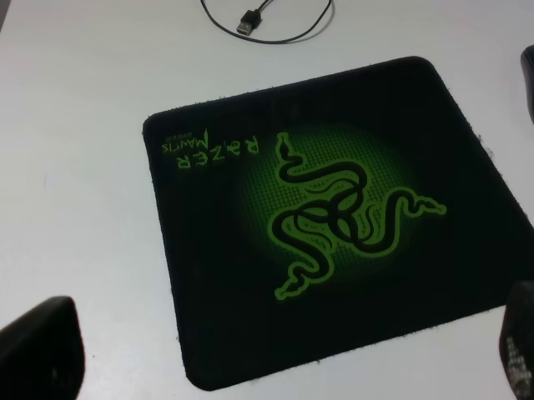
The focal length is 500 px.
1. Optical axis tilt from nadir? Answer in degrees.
31°
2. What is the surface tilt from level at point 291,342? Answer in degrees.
1°
